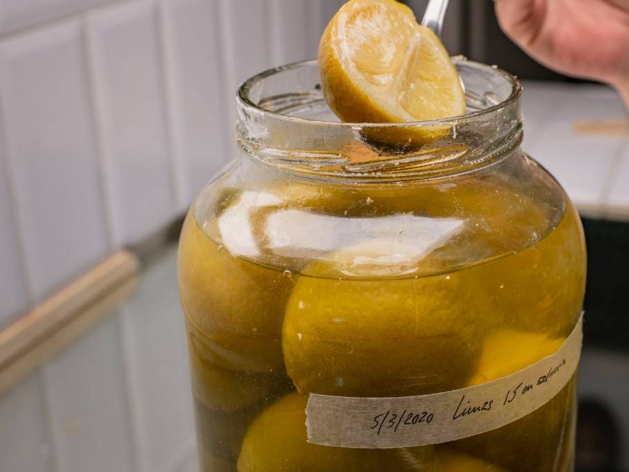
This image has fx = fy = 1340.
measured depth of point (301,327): 18.2 inches
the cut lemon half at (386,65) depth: 19.2 inches
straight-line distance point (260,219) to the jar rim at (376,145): 2.1 inches
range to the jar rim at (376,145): 18.6 inches
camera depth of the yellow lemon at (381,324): 18.0 inches
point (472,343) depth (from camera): 18.3 inches
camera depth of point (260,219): 19.3 inches
